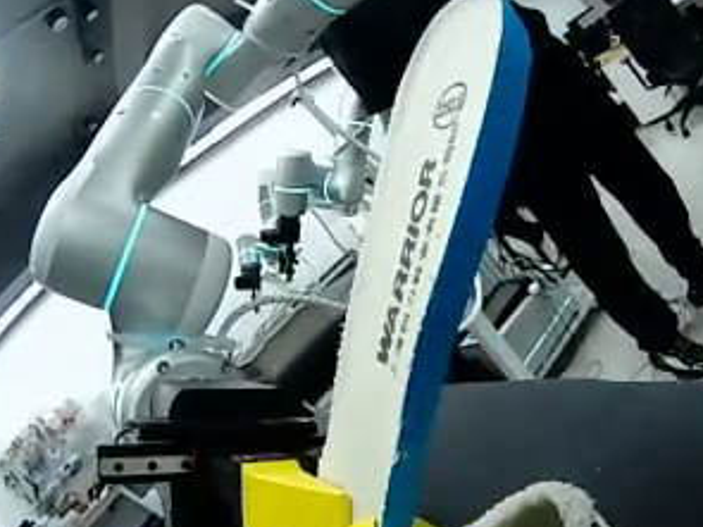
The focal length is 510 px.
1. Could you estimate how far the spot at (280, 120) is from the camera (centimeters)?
525.3 centimeters.
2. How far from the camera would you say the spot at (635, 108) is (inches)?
133.2 inches.
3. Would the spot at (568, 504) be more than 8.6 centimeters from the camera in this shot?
Yes.
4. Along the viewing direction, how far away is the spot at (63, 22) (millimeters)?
2693 millimeters.
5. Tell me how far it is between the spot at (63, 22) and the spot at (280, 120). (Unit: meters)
2.810 meters.
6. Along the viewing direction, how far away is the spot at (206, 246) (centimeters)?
39.7 centimeters.
